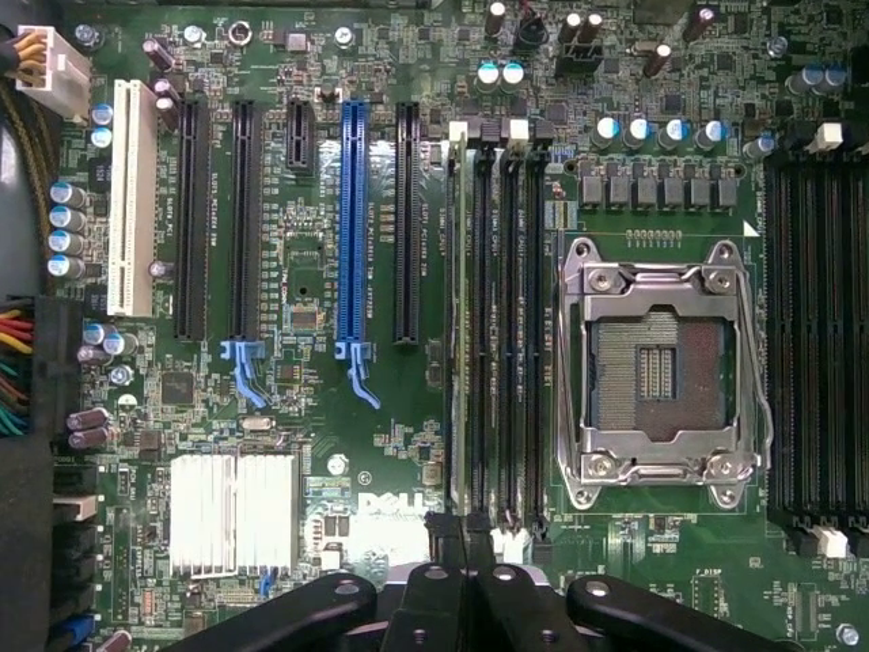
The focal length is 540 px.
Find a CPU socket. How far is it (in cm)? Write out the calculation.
Location: (661, 359)
Edges: (663, 265), (663, 484)
Size in the image = 484 − 265 = 219 px
Real size ≈ 8.3 cm
Distance from the camera = focal length × real size ÷ size in the image = 540 × 8.3 ÷ 219 = 20.5 cm
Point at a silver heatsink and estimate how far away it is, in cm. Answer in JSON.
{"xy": [232, 510], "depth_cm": 19.3}
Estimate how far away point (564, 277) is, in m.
0.204
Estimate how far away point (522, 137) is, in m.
0.189
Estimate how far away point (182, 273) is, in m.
0.200
